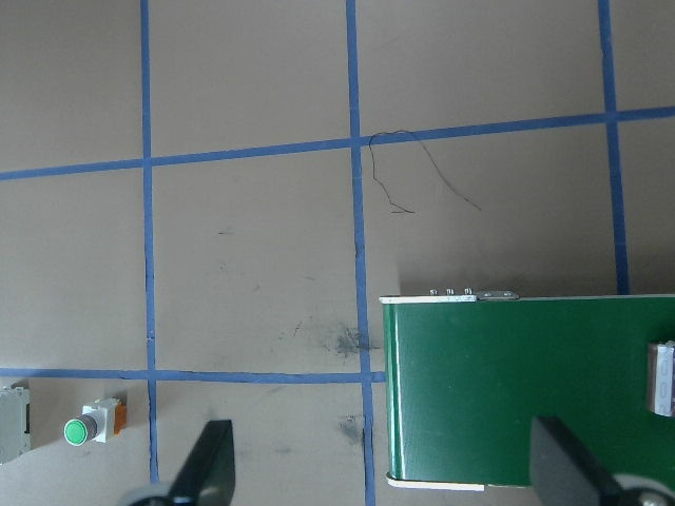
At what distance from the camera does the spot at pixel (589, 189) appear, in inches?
About 17.9 in
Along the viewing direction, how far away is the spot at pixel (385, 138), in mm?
About 496 mm
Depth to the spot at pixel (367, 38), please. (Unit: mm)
About 503 mm
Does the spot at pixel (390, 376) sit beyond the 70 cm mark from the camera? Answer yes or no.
No
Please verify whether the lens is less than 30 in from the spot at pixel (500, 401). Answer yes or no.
Yes
